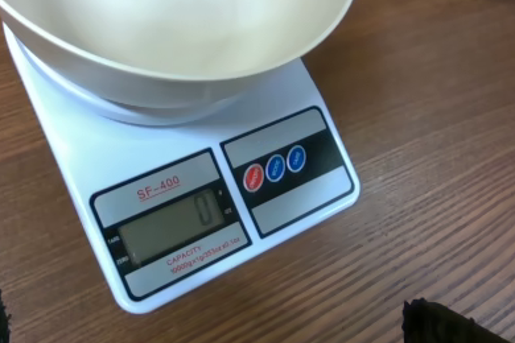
Is the gripper currently to the right of the scale @ <188, 227>, so that it must move left?
Answer: Yes.
